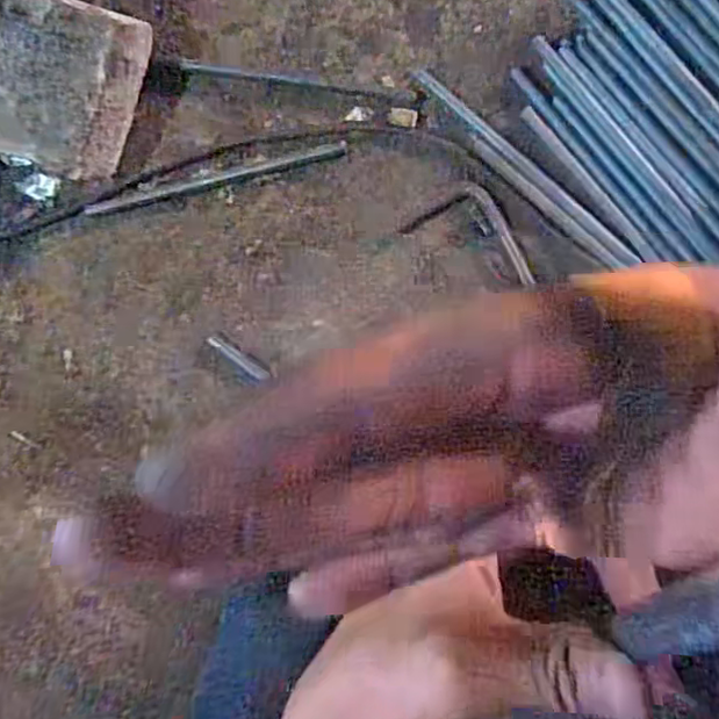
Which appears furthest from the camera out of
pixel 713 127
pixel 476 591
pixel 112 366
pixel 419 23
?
pixel 112 366

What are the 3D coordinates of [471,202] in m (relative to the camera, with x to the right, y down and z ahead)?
(0.128, -0.181, 0.765)

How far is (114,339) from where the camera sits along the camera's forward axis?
93.3cm

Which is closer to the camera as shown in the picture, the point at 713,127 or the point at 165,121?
the point at 713,127

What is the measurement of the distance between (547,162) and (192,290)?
0.459 metres

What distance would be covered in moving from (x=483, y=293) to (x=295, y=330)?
0.236 meters

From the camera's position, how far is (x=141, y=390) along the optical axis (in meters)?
0.932

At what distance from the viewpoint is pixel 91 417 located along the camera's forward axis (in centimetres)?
96.6

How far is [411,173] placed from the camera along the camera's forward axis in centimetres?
77.4

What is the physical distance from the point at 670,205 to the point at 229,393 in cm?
57.5

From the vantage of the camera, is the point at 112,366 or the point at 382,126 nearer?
the point at 382,126

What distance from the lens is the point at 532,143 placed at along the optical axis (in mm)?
722

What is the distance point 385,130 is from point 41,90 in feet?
1.291

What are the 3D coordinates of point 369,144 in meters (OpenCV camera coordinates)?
(0.013, -0.251, 0.779)

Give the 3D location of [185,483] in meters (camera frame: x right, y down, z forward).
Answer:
(-0.210, 0.145, 0.945)

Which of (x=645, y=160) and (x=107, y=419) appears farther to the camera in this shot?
(x=107, y=419)

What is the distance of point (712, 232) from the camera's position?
2.114 ft

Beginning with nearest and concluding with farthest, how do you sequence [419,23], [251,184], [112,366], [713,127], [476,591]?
1. [476,591]
2. [713,127]
3. [419,23]
4. [251,184]
5. [112,366]

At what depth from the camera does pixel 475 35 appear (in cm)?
72.6

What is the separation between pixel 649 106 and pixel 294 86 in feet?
1.346

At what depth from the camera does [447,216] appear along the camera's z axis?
777 mm

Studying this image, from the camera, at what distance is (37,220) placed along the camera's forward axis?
93.9 centimetres

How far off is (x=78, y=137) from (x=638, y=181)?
629 mm
